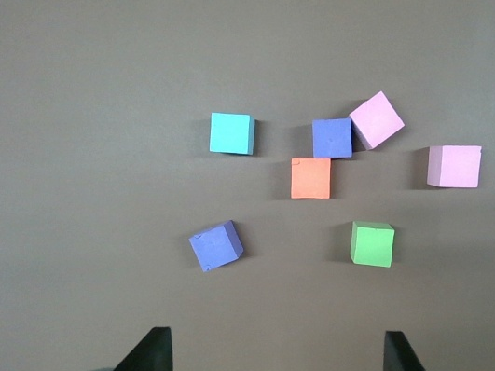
Is the gripper to the right or left of the pink block near (376, 120) in the image?
Left
Which way — left or right — should the gripper slide to line up with the green block near (371, 245)?
Right
Compared with the purple block near (216, 245), is the green block near (371, 245) on the right or the left in the picture?
Right
Determine if the orange block near (311, 173) sits right or left of the purple block near (216, 245) in the picture.
Right
To reach the purple block near (216, 245) in this image, which way should the pink block near (376, 120) go vertically?
Down
